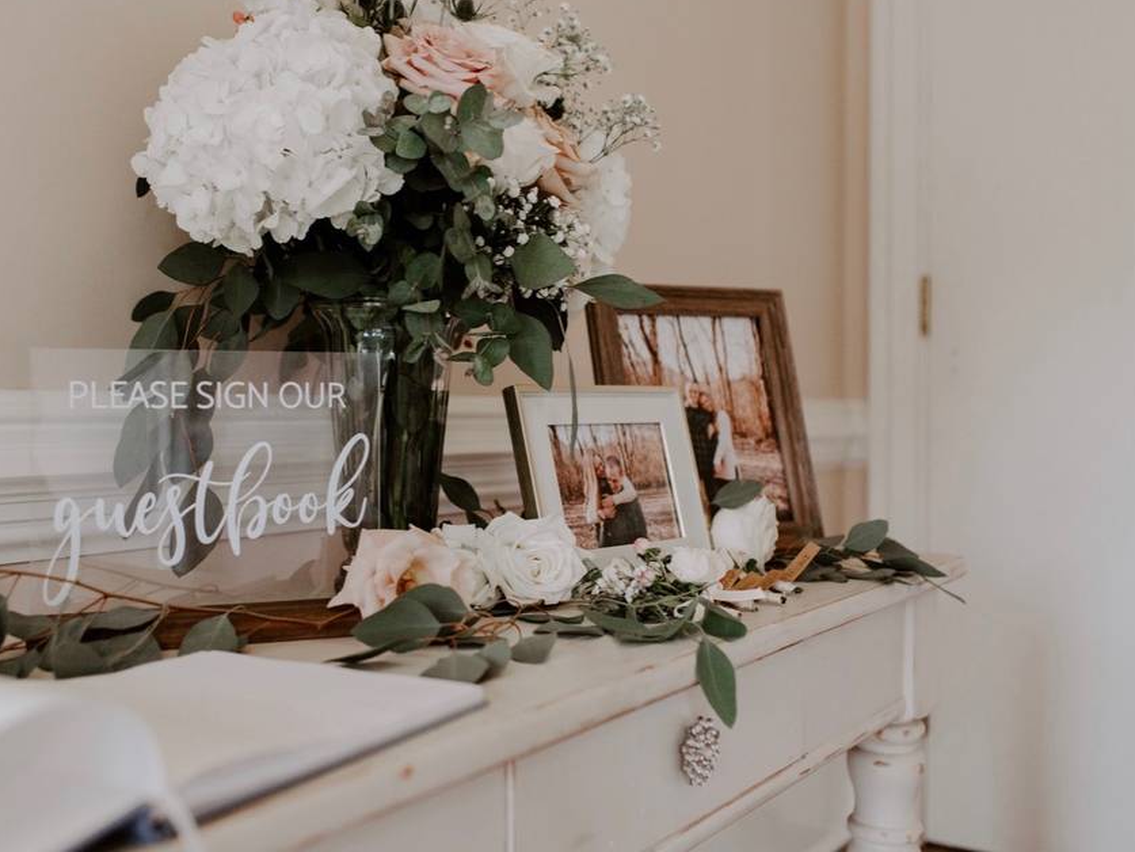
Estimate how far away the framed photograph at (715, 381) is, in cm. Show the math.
Opposite edges: (780, 292), (782, 530)
Real size ≈ 29.0 cm
Size in pixels = √((782 − 780)² + (530 − 292)²) = 238 px
Focal length ≈ 1130 px
Depth = focal length × real size / size in pixels = 1130 × 29.0 / 238 = 137.7 cm
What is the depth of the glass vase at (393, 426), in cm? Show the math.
Opposite edges: (375, 301), (414, 527)
Real size ≈ 19.1 cm
Size in pixels = √((414 − 375)² + (527 − 301)²) = 229 px
Depth = focal length × real size / size in pixels = 1130 × 19.1 / 229 = 94.2 cm
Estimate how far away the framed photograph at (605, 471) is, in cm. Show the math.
Opposite edges: (515, 468), (697, 468)
Real size ≈ 17.8 cm
Size in pixels = 697 − 515 = 182 px
Depth = focal length × real size / size in pixels = 1130 × 17.8 / 182 = 110.5 cm
